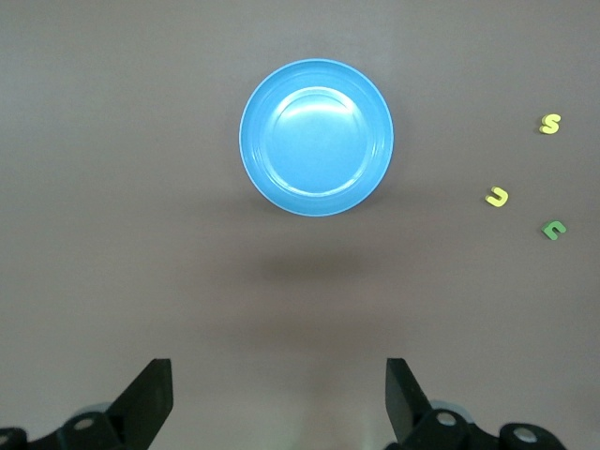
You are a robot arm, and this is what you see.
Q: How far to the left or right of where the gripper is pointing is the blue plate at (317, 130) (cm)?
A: 2.9 cm right
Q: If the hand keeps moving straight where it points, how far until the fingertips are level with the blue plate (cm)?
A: 33.4 cm
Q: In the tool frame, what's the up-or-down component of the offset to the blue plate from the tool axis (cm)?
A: 16.4 cm up
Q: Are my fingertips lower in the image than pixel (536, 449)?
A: no
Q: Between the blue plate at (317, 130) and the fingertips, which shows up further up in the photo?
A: the blue plate at (317, 130)
